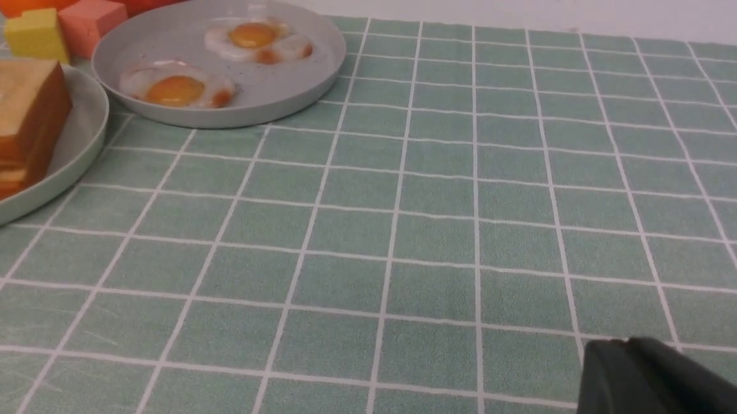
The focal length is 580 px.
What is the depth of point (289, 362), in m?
0.269
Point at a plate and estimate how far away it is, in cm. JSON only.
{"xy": [160, 36], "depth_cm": 48.2}
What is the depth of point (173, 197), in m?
0.349
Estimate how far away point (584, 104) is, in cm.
44.5
